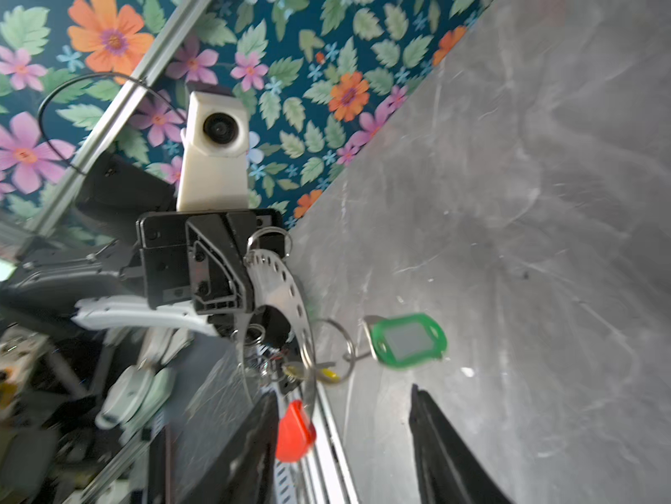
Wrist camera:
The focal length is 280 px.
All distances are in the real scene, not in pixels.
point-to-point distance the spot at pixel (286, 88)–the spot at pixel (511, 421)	647 millimeters
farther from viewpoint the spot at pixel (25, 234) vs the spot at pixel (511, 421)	The spot at pixel (25, 234)
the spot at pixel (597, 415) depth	242 millimeters
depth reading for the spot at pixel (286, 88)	603 millimeters
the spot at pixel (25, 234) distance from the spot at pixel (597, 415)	902 millimeters
